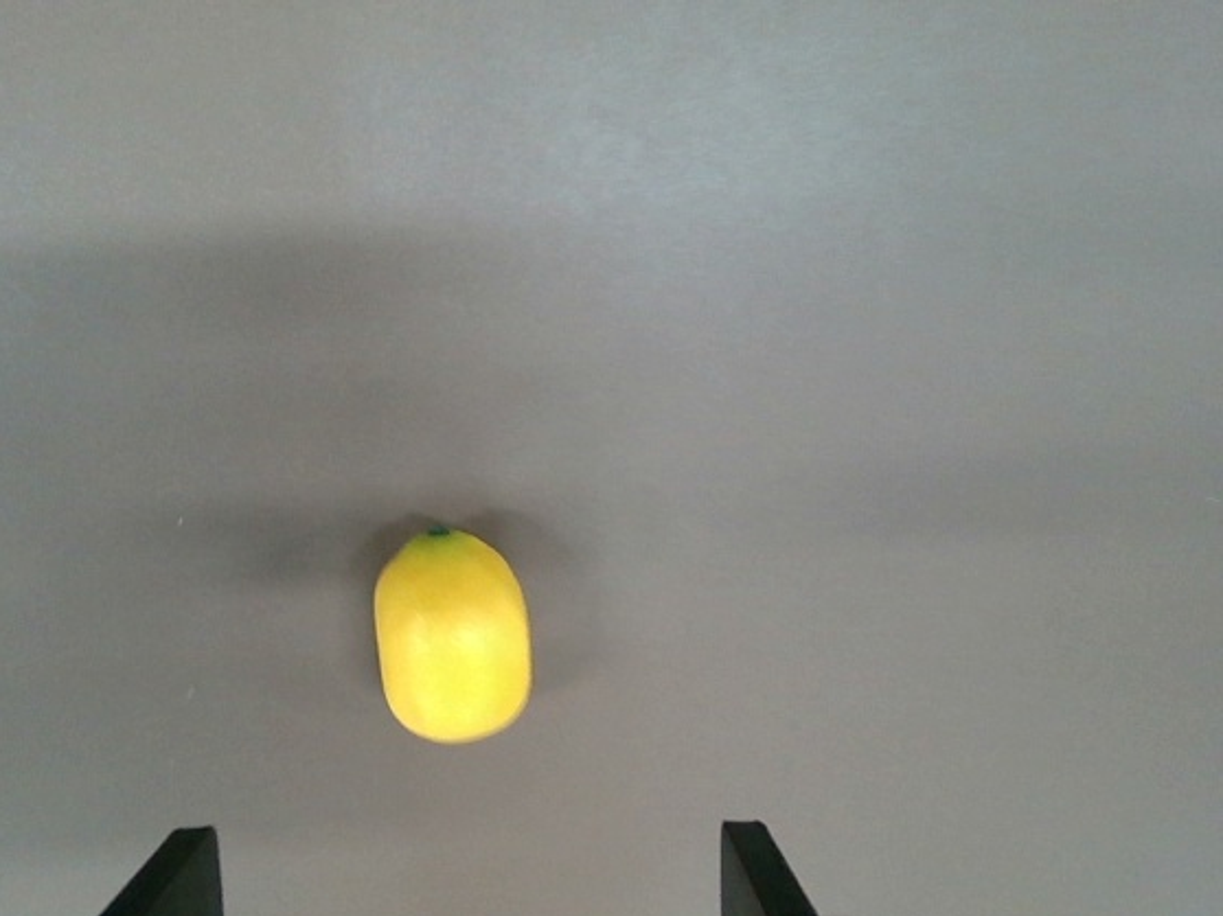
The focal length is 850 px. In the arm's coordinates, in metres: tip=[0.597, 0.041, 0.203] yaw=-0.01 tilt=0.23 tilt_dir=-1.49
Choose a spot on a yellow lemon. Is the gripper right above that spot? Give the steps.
Yellow lemon: pixel (450, 608)
Going straight down, the gripper lands at: (485, 506)
Offset right in the picture ≈ -0.013 m
Offset up in the picture ≈ -0.022 m
Picture right, in the arm's axes = (cos(yaw), sin(yaw)) = (cos(-0.01), sin(-0.01)) = (1.000, -0.010)
Picture up, in the arm's axes = (-sin(yaw), cos(yaw)) = (0.010, 1.000)
Move = offset right × picture right + offset up × picture up = -0.013 × (1.000, -0.010) + (-0.022) × (0.010, 1.000) = (-0.013, -0.022) m
Target = tip + move = (0.597, 0.041) + (-0.013, -0.022) = (0.584, 0.019) m
Distance to move = √((-0.013)² + (-0.022)²) = 0.026 m
Lined up (within 0.02 m)? 0.026 ≥ 0.02, so no
